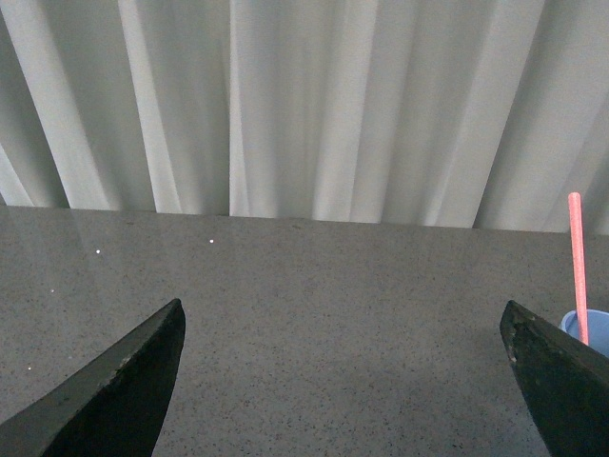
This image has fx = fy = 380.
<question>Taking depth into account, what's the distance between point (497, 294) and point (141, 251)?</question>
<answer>21.0 in</answer>
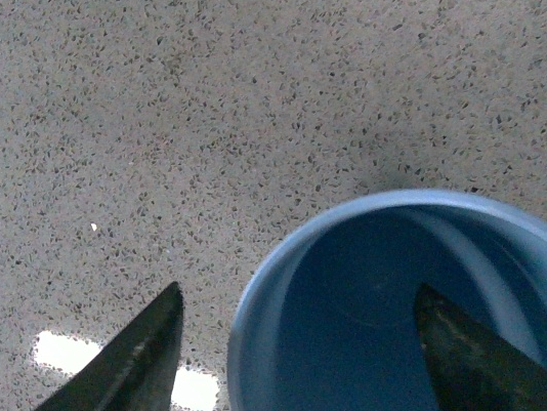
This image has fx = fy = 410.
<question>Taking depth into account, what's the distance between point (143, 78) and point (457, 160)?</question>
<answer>6.0 in</answer>
